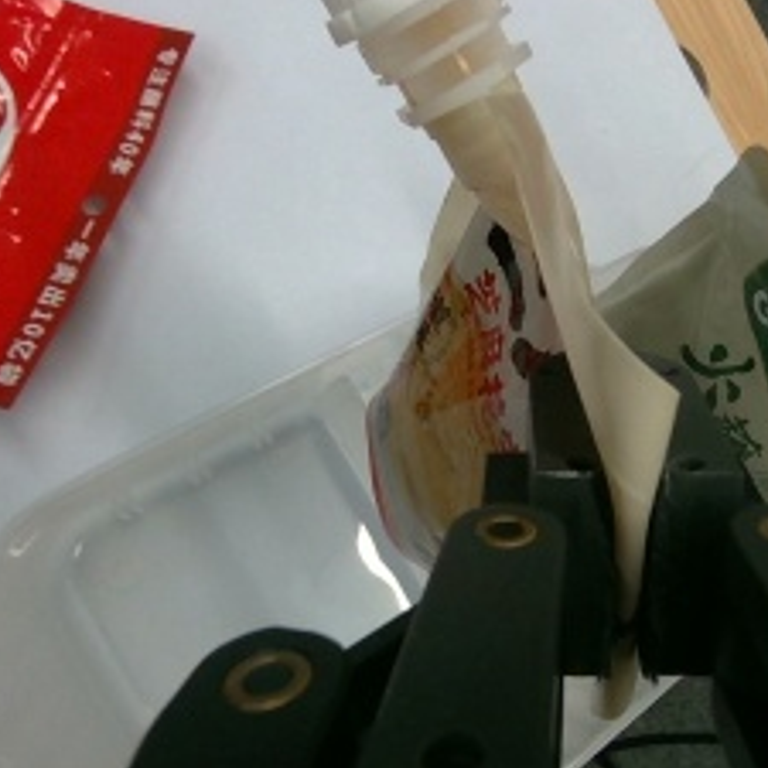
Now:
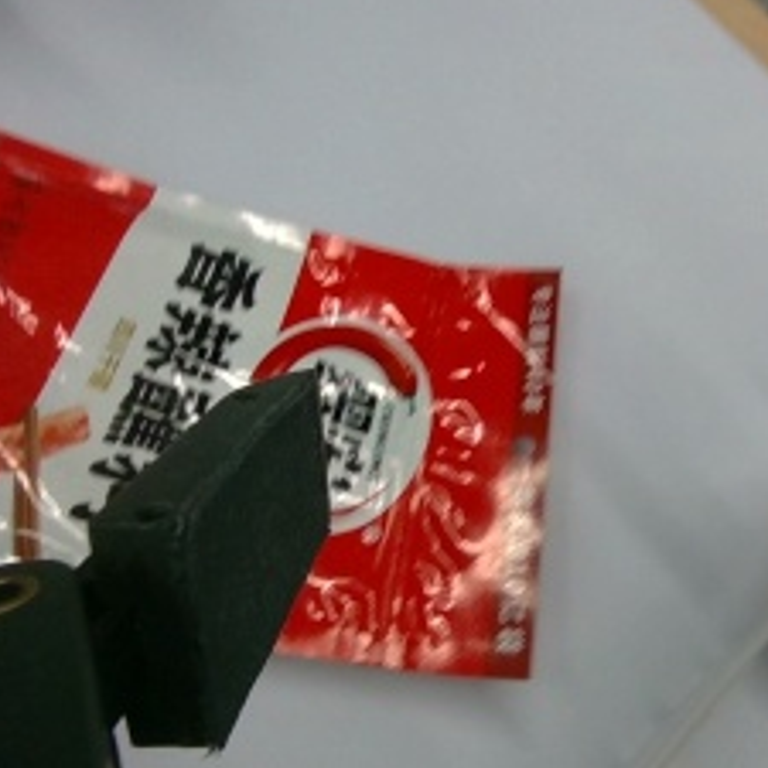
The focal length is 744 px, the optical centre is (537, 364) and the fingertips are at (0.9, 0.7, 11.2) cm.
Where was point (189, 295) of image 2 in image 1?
out of view
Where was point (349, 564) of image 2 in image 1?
out of view
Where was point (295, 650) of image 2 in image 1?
out of view
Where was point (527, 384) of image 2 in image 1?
[123, 144]
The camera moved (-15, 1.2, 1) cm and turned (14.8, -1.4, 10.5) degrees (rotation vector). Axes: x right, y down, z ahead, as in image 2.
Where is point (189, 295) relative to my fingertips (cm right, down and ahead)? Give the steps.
Match in image 1: out of view, so can't triangulate
Depth by eye ≈ 25.7 cm
Right of the camera = (x − centre x) × depth / focal length = (189 − 537) × 25.7 / 744 = -12.0 cm
Down from the camera = (y − centre y) × depth / focal length = (295 − 364) × 25.7 / 744 = -2.4 cm
Offset = (right, down, depth) − fingertips = (-12.0, -2.4, 25.7) − (0.9, 0.7, 11.2) = (-12.9, -3.1, 14.5) cm
If I closed now, would that point be between the fingertips? no
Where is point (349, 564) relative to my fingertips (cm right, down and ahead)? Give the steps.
Match in image 1: out of view, so can't triangulate
Depth by eye ≈ 22.9 cm
Right of the camera = (x − centre x) × depth / focal length = (349 − 537) × 22.9 / 744 = -5.8 cm
Down from the camera = (y − centre y) × depth / focal length = (564 − 364) × 22.9 / 744 = 6.2 cm
Offset = (right, down, depth) − fingertips = (-5.8, 6.2, 22.9) − (0.9, 0.7, 11.2) = (-6.7, 5.5, 11.7) cm
If I closed now, would that point be between the fingertips? no
